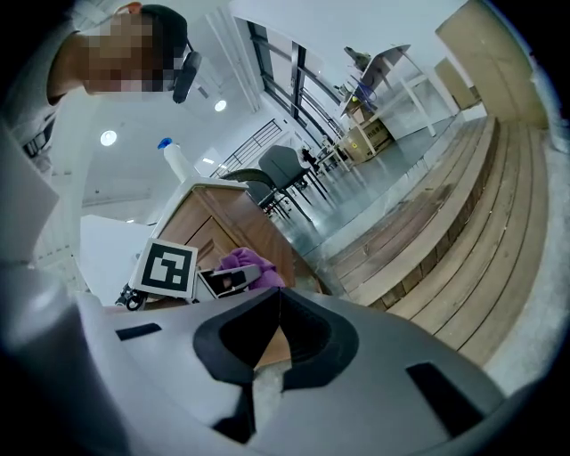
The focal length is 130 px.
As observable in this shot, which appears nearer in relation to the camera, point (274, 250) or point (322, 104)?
point (274, 250)

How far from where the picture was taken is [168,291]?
11.3cm

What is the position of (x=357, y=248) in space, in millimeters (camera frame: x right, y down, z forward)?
(361, 115, 595)

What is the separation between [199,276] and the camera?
0.147m

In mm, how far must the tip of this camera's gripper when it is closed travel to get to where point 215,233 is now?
225

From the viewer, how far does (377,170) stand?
101.3 centimetres

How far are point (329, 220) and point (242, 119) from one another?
682.1 centimetres

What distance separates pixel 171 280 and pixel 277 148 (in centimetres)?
145.7

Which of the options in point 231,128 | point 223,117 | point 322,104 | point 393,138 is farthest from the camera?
point 231,128

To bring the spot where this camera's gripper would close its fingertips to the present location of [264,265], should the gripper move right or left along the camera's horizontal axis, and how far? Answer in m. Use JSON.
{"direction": "left", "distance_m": 0.027}

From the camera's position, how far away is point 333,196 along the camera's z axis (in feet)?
4.357

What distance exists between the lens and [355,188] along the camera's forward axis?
1.038m

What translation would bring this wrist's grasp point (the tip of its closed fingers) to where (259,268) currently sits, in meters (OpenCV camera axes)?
(-0.035, 0.027, 0.134)

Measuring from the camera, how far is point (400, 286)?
1.080 ft

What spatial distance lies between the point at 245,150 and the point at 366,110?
5.379m

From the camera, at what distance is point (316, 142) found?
432.9 cm

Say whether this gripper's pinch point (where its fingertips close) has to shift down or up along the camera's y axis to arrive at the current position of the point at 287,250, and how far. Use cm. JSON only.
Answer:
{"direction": "down", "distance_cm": 5.3}

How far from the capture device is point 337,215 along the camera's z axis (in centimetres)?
83.2

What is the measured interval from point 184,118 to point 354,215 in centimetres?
565.3

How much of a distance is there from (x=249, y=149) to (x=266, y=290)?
664.2 centimetres

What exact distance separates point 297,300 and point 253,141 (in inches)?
265.49

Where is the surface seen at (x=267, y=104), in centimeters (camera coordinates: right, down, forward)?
(-60.8, -498.2, 446.9)

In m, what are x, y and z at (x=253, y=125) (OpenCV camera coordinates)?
(-1.309, -4.522, 5.221)

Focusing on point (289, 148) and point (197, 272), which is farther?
point (289, 148)

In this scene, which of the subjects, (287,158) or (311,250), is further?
(287,158)

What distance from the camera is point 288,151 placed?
130.4 centimetres

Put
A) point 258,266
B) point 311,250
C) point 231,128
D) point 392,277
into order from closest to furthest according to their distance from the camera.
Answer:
point 258,266 < point 392,277 < point 311,250 < point 231,128
